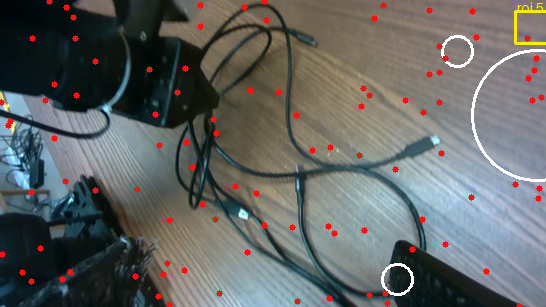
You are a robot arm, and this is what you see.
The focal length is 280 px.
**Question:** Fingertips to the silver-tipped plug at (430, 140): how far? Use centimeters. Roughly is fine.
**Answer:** 24 centimeters

